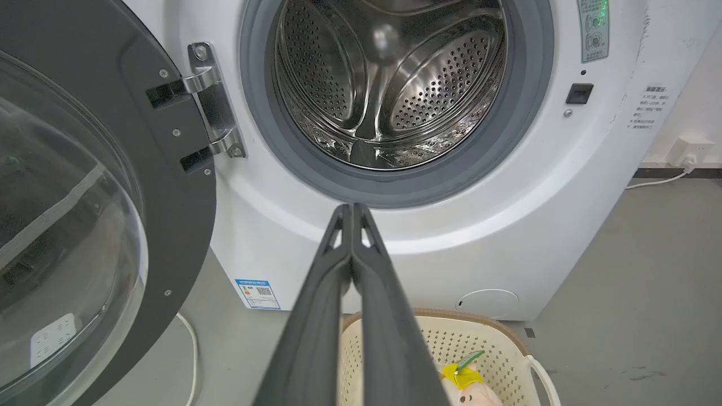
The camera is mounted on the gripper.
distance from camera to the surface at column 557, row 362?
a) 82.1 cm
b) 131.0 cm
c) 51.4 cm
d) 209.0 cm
c
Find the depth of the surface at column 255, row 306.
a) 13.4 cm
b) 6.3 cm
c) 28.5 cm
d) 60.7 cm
d
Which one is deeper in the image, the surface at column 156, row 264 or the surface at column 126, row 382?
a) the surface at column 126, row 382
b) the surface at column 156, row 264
a
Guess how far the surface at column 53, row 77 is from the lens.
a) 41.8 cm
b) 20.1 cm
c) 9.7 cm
b
